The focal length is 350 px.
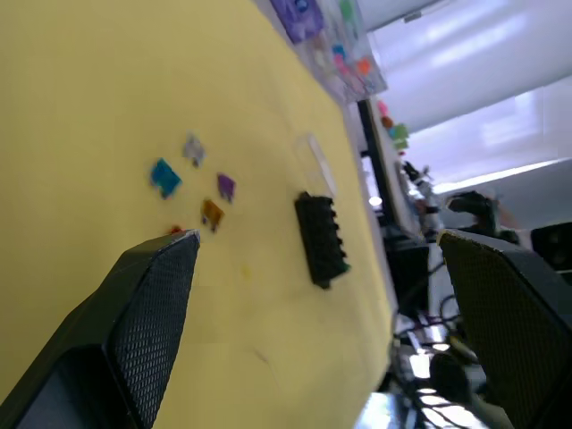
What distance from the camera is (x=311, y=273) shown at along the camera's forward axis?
0.361m

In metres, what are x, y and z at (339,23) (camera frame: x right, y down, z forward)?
(0.108, -0.369, 0.696)

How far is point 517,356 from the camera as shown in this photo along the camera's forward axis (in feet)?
0.222

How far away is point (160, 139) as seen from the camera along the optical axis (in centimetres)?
20.0

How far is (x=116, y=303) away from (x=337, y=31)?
0.749 meters

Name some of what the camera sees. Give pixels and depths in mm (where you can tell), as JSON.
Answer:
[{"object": "clear cover", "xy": [315, 161]}, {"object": "black fuse box", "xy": [320, 236], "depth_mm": 371}]

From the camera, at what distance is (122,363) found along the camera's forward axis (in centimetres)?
5.9

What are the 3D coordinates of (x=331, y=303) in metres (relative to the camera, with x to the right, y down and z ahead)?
(0.051, 0.106, 0.390)

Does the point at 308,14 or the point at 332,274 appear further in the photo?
the point at 308,14

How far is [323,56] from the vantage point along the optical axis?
0.706 m

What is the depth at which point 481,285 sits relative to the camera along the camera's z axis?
0.261 ft

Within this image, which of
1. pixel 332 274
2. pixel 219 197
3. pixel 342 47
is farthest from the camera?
pixel 342 47

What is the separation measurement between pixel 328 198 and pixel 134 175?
9.99 inches

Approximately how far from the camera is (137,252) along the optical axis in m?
0.076

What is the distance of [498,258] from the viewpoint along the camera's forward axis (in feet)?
0.243

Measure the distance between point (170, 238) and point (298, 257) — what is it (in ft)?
0.861

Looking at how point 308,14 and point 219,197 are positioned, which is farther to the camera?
point 308,14

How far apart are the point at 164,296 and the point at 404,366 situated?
536 mm
